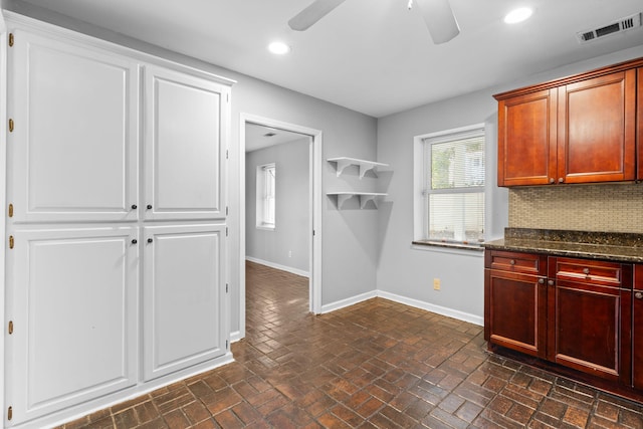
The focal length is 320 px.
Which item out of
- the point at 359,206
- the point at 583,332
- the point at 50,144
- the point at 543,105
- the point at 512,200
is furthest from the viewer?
the point at 359,206

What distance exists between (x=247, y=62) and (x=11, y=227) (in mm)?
2022

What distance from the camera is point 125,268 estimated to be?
2016 mm

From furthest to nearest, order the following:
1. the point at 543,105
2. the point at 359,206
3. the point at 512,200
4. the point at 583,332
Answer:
the point at 359,206 > the point at 512,200 > the point at 543,105 > the point at 583,332

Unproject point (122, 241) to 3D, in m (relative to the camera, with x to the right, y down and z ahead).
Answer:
(-1.27, 0.17, 2.01)

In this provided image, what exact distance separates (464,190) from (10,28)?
391 cm

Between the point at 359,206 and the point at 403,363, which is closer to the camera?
the point at 403,363

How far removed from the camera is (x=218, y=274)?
2451mm

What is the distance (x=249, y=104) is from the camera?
9.93 ft

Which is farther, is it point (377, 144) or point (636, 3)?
point (377, 144)

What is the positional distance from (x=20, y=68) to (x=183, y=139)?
0.88 m

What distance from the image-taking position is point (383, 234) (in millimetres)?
4324

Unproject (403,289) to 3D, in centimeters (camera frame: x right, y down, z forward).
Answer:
(106, 97, 407)

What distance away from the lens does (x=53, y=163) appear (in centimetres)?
177

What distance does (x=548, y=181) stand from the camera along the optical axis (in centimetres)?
263

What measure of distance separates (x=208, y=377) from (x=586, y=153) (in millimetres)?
3339

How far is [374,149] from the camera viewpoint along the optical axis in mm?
4375

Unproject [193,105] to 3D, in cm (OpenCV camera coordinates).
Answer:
(-94, -79, 230)

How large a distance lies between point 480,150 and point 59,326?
3925 millimetres

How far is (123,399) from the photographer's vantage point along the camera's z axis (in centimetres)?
202

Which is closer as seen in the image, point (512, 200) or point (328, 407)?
point (328, 407)

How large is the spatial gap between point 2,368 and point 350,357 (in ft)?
7.17

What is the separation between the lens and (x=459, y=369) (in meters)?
2.45
